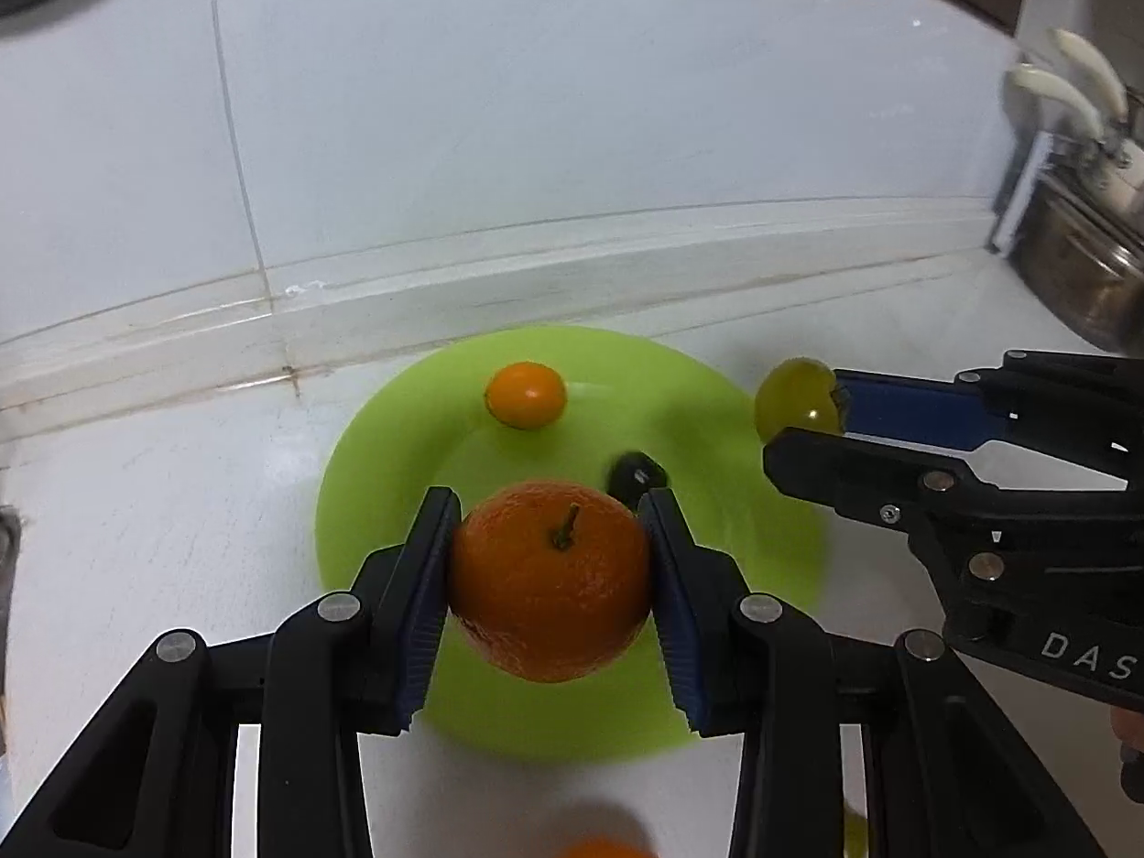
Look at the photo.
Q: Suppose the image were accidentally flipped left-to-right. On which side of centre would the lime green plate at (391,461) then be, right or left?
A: right
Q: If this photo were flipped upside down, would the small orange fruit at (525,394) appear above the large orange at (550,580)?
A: no
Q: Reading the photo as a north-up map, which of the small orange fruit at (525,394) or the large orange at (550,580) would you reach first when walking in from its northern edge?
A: the small orange fruit
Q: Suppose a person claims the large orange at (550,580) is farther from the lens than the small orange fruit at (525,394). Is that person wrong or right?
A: wrong
